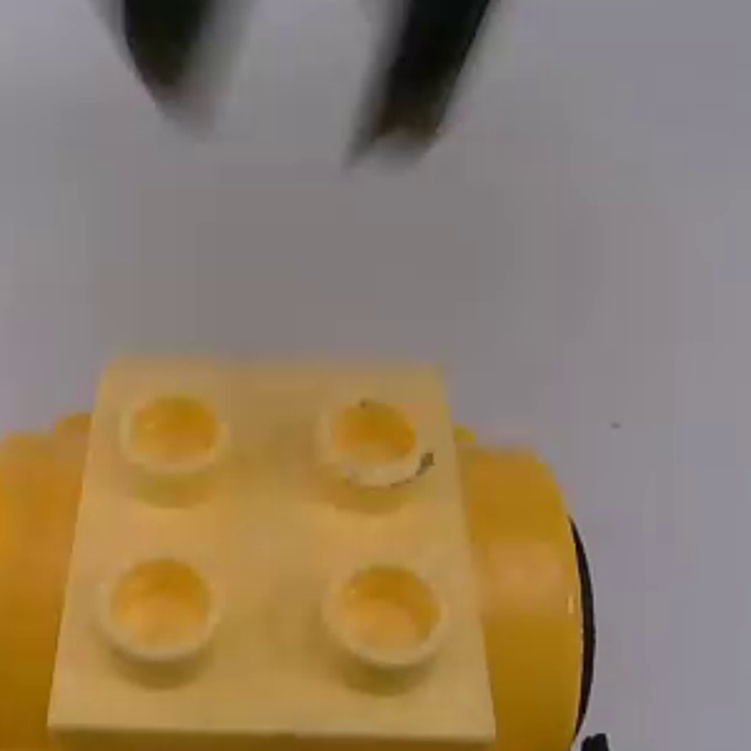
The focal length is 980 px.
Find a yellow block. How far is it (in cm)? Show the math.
Position in the image: (274, 664)
Edge pixels: (66, 586), (476, 602)
Span in the image = sqrt((476 - 66)^2 + (602 - 586)^2) = 410 px
Actual span ≈ 3.1 cm
Depth = focal length * actual span / span in the image = 980 * 3.1 / 410 = 7.4 cm
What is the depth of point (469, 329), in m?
0.150
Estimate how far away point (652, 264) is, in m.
0.162
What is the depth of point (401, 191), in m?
0.169
